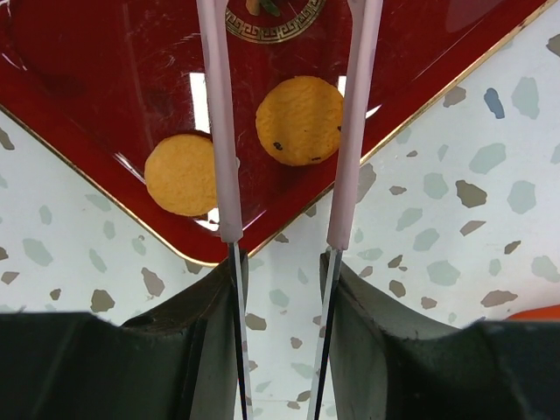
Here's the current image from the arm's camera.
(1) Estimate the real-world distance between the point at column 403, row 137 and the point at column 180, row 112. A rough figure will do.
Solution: 11 centimeters
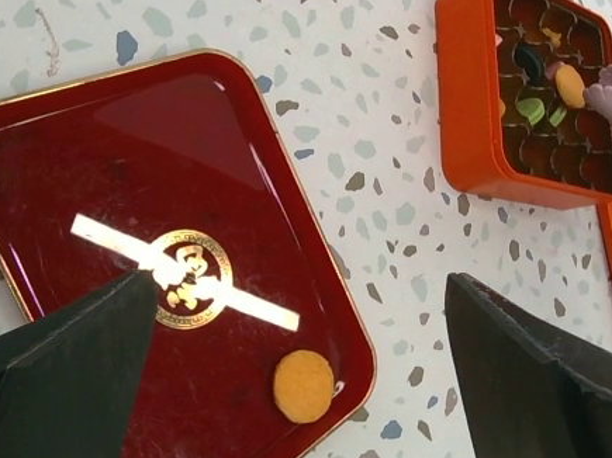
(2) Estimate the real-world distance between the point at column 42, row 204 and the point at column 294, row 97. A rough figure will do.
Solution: 17 centimeters
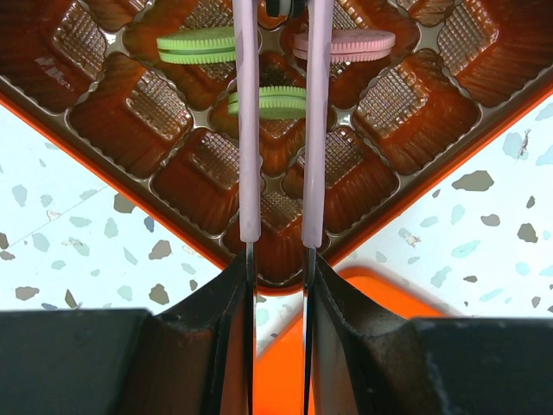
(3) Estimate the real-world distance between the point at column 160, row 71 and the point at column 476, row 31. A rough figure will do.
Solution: 15 centimeters
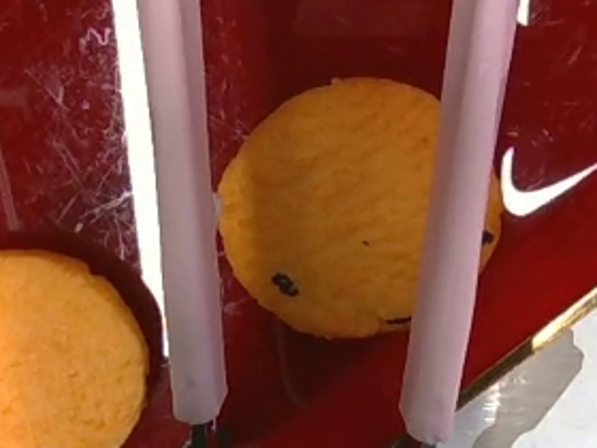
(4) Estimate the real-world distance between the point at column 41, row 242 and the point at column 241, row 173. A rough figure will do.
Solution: 4 centimeters
